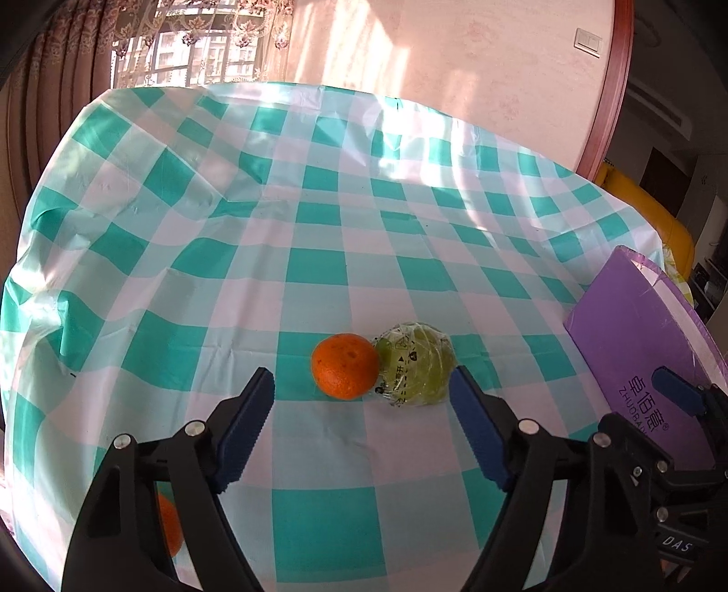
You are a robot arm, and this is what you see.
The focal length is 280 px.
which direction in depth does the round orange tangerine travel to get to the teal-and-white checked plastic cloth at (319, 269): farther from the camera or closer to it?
farther
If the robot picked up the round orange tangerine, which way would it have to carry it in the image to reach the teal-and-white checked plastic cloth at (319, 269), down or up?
up
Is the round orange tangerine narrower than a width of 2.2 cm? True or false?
false
